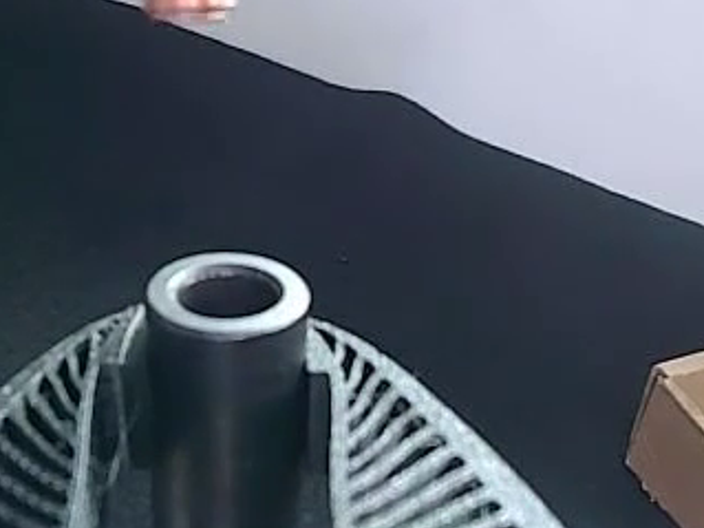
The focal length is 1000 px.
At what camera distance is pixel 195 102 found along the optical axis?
556 mm

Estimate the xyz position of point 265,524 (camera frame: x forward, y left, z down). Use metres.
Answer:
(0.131, 0.011, 0.033)

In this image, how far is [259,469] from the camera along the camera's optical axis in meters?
0.126

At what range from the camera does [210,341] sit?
0.116 meters

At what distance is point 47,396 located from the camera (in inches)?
4.42

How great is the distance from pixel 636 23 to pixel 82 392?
395mm

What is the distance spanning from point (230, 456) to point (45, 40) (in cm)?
54.1

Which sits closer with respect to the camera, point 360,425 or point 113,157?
point 360,425

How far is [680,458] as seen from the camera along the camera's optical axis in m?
0.332

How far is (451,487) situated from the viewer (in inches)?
3.99

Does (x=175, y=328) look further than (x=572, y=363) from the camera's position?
No

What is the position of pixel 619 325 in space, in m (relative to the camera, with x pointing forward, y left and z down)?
(0.433, -0.110, 0.025)

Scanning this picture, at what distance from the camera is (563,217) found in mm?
498

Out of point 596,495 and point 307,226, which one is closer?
point 596,495

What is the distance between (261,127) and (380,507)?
0.453m

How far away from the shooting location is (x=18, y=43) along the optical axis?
0.600 m

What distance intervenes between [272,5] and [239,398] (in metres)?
0.465

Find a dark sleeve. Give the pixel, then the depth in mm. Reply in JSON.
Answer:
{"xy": [221, 398], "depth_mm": 120}
